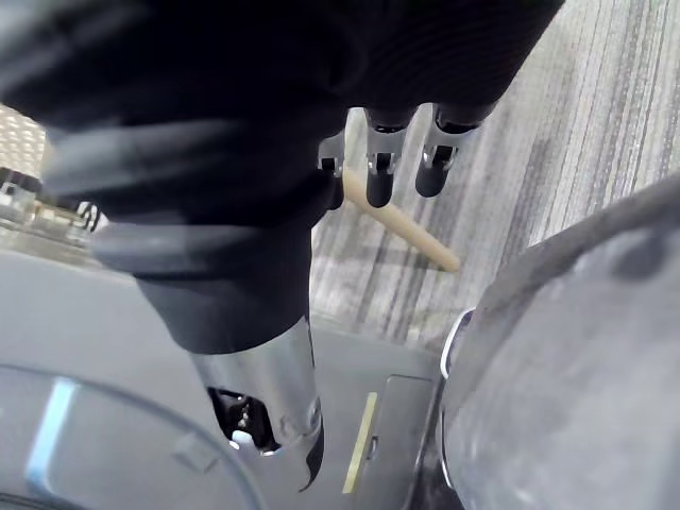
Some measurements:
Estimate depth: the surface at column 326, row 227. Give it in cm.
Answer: Estimated at 70.5 centimeters.
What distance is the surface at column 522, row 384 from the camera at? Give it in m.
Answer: Roughly 0.106 meters from the viewpoint.
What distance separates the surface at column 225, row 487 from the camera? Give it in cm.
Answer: Looks like 22.3 centimeters.
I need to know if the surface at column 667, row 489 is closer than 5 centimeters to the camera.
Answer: No.
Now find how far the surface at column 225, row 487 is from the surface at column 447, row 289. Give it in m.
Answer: That's roughly 0.349 meters.
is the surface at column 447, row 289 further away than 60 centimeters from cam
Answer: No.
